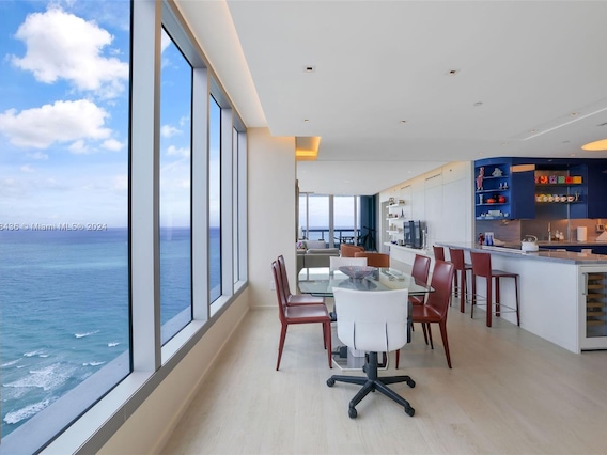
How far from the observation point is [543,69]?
2.57 meters

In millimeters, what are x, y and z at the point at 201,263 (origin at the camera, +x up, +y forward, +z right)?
(-330, 3065, -938)

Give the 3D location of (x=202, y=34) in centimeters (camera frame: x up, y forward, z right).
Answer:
(156, 268, -81)

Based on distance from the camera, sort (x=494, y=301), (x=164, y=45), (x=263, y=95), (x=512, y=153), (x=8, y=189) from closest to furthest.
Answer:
(x=8, y=189) → (x=164, y=45) → (x=263, y=95) → (x=494, y=301) → (x=512, y=153)

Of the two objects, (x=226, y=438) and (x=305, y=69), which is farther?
(x=305, y=69)

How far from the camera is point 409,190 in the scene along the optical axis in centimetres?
1078

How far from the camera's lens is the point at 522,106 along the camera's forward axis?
11.1ft

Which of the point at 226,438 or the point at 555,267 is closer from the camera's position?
the point at 226,438

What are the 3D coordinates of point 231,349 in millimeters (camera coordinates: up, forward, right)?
(-1298, 3520, -762)

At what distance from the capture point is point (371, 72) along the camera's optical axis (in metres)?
2.65

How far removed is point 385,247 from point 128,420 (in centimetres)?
1362

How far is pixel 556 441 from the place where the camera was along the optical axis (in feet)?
6.41

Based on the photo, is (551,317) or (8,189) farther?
(551,317)

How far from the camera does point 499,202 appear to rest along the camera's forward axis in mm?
6545

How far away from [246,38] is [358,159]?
14.6 feet

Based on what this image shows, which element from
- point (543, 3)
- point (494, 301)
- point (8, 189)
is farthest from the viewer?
point (494, 301)

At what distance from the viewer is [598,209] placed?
21.2 feet

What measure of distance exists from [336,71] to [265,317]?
334 cm

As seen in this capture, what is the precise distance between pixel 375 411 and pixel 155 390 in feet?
4.81

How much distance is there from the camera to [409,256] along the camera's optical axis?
10.1 m

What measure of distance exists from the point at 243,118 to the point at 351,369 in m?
3.58

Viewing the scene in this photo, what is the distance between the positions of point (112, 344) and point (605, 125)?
573 centimetres

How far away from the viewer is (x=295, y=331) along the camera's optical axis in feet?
13.6
